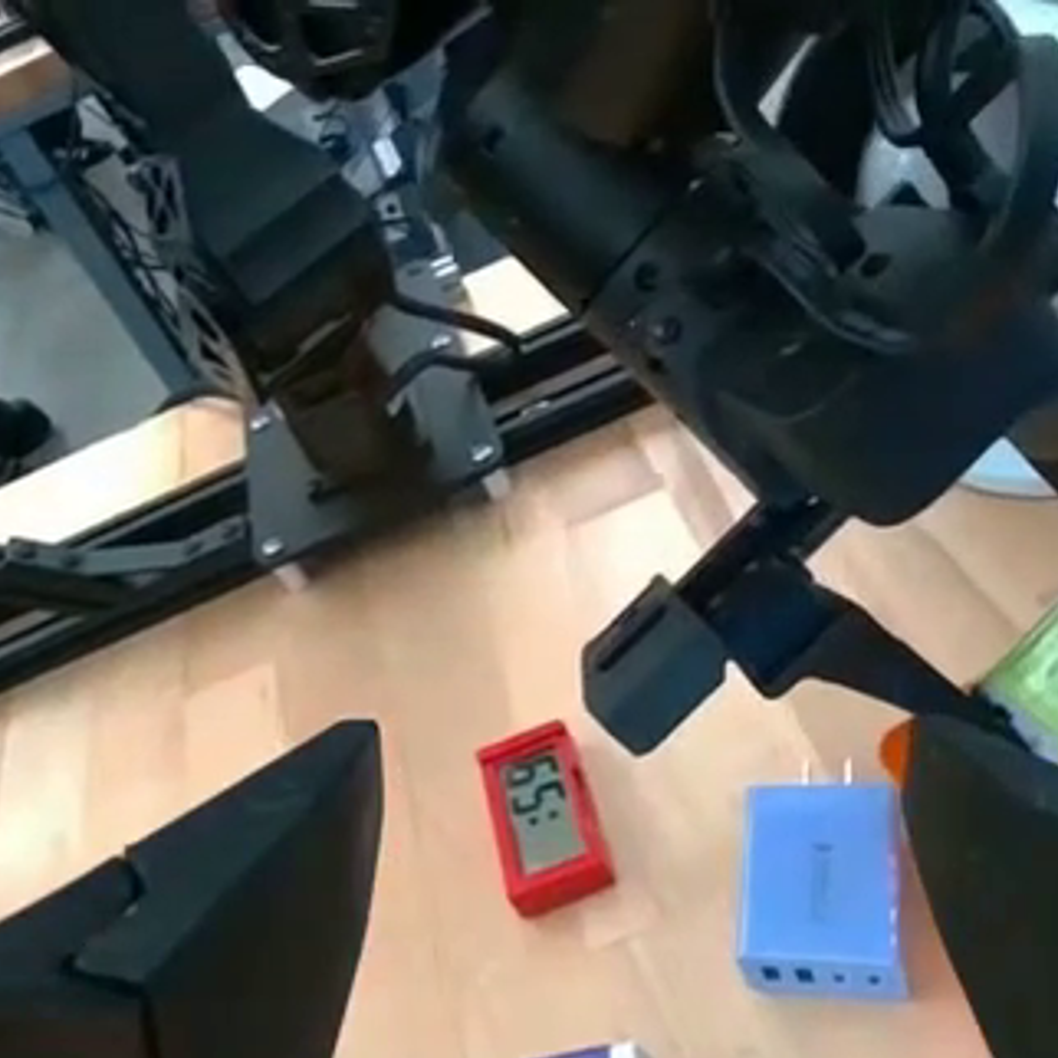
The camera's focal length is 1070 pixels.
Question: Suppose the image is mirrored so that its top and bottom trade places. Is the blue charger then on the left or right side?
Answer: Right

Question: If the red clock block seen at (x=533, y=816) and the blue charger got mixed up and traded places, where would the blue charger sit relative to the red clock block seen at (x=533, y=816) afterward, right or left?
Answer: Left

